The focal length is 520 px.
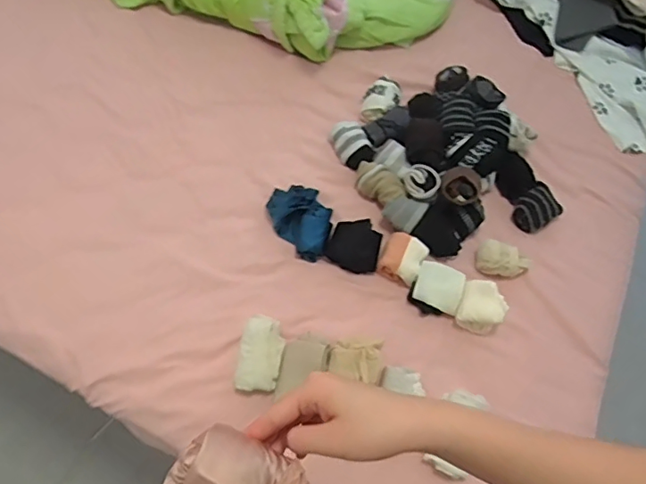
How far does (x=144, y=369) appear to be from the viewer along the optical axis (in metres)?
0.739

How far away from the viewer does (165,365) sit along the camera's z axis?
74.5cm

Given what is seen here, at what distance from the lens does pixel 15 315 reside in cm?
73.6

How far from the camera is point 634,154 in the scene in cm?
99.6

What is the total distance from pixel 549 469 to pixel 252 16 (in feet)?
2.878

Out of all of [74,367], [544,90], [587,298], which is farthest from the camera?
[544,90]

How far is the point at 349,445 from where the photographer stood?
351mm

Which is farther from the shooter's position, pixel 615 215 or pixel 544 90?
pixel 544 90

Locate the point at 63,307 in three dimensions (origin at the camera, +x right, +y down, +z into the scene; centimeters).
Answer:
(-37.9, 9.5, 74.5)

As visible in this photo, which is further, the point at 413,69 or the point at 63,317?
the point at 413,69

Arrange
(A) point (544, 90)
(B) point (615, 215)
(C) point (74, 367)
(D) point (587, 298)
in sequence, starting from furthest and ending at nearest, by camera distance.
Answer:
1. (A) point (544, 90)
2. (B) point (615, 215)
3. (D) point (587, 298)
4. (C) point (74, 367)

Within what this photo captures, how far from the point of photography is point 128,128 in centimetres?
89.1

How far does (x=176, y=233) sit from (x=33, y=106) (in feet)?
1.225

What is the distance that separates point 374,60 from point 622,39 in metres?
0.493

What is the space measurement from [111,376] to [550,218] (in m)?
0.734

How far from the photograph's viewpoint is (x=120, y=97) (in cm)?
92.2

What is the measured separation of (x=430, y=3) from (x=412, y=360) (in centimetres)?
69.3

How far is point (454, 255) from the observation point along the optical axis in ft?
2.767

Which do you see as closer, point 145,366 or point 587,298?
point 145,366

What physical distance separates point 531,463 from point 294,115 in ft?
2.353

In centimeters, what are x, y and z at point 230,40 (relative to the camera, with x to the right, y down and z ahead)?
(-17.7, -38.5, 96.8)

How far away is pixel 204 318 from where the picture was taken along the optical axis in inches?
30.71

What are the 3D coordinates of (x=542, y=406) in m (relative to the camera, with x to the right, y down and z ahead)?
(0.310, 0.234, 0.759)
